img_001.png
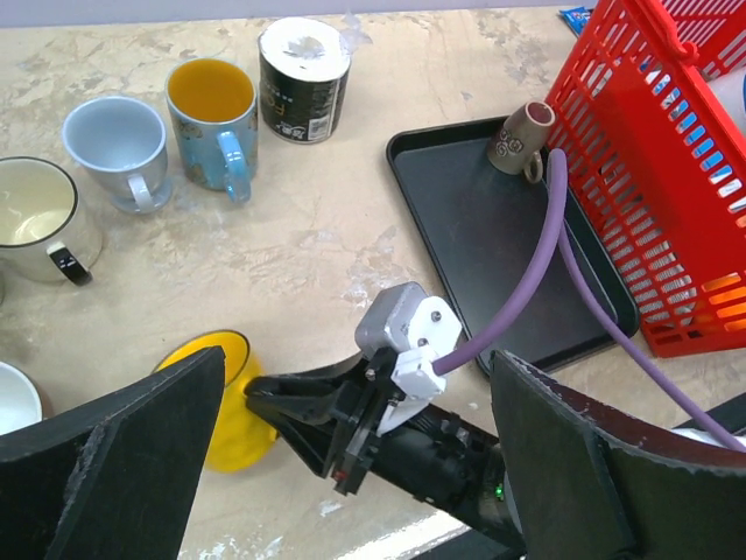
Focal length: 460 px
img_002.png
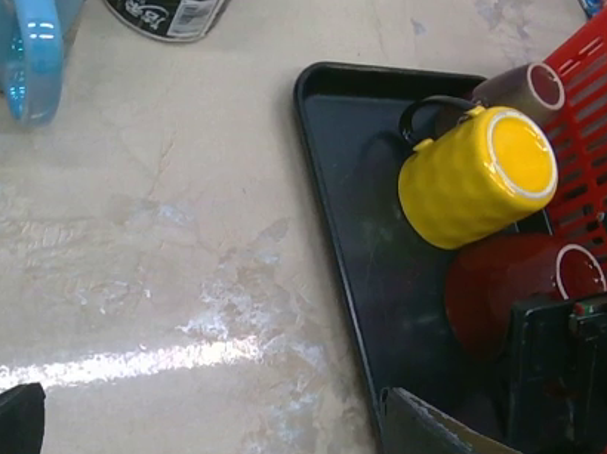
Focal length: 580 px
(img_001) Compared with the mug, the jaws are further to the right in the image.
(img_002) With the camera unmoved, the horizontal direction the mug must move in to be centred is right.
